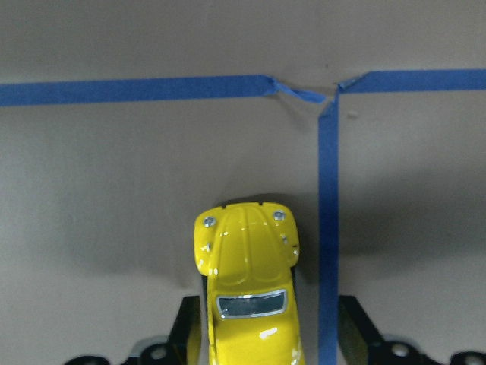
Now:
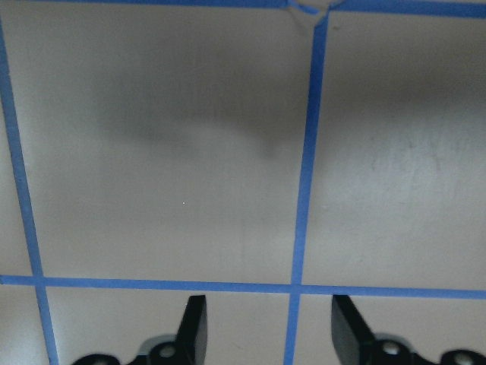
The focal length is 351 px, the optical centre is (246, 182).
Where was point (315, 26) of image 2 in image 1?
[320, 117]
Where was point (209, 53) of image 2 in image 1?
[162, 168]
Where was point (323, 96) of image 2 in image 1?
[343, 216]
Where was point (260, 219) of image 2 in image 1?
out of view
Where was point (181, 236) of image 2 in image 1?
out of view
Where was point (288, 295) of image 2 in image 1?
out of view
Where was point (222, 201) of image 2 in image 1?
out of view
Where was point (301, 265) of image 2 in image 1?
out of view
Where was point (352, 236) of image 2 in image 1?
out of view
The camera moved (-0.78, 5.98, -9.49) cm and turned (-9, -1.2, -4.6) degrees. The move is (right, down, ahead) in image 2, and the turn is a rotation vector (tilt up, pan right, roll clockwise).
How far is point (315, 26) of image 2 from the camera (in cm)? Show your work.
Match in image 1: (320, 117)
Lens distortion: small
Corrected for the turn = (320, 117) rotated by (9, 1.2, 4.6) degrees = (338, 64)
Parallax in y = 64 - 26 = 38 px
Pixels from centre = 64 - 182 = -118 px
Depth = (focal length * move down - pixels from centre * move ahead) / parallax = (351 * 5.98 - (-118) * (-9.49)) / 38 = (2098.98 - 1119.82) / 38 = 979.16 / 38 = 25.8 cm
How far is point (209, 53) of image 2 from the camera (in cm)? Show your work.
Match in image 1: (162, 168)
Lens distortion: small
Corrected for the turn = (162, 168) rotated by (9, 1.2, 4.6) degrees = (172, 106)
Parallax in y = 106 - 53 = 53 px
Pixels from centre = 106 - 182 = -76 px
Depth = (focal length * move down - pixels from centre * move ahead) / parallax = (351 * 5.98 - (-76) * (-9.49)) / 53 = (2098.98 - 721.24) / 53 = 1377.74 / 53 = 26.0 cm
